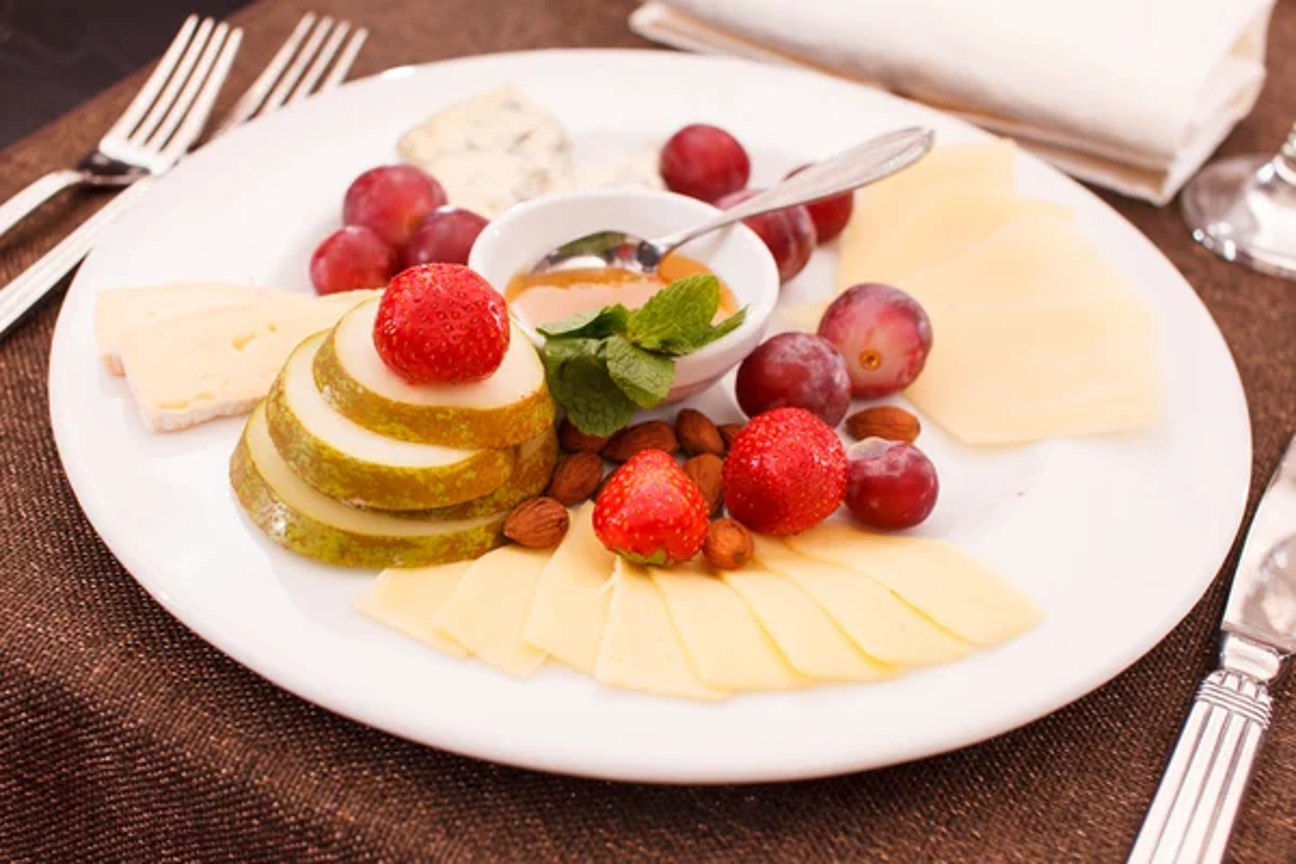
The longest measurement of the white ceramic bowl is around 3in.
